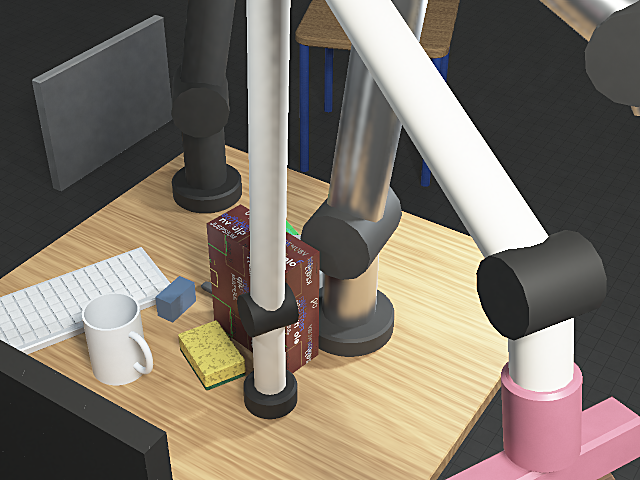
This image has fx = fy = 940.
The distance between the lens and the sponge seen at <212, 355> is 1.31 m.
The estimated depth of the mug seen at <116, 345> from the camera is 1.26 m.
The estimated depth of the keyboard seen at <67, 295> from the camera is 1.43 m.
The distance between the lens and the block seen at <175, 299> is 1.39 m.
